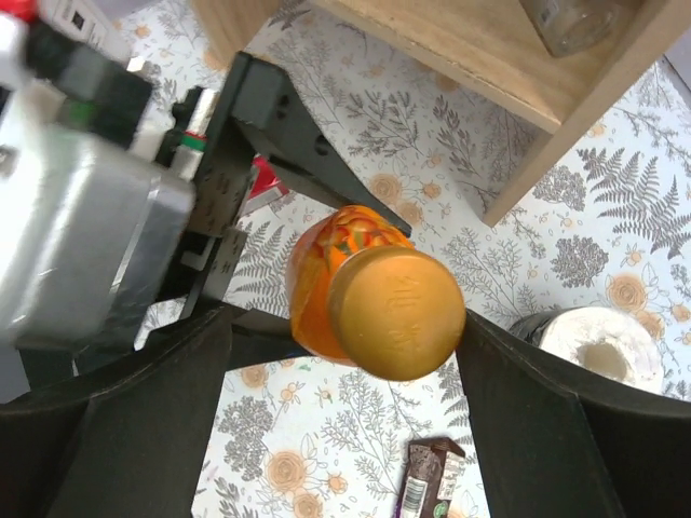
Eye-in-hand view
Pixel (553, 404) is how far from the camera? 7.8cm
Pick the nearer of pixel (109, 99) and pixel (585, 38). pixel (109, 99)
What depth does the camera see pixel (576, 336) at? 35.0cm
